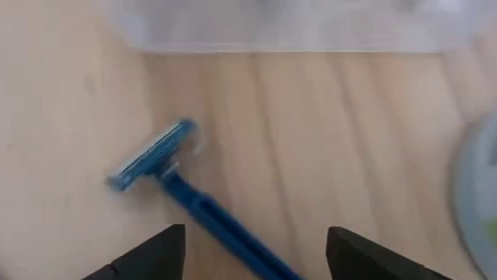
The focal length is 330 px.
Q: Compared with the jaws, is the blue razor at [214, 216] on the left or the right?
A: Left
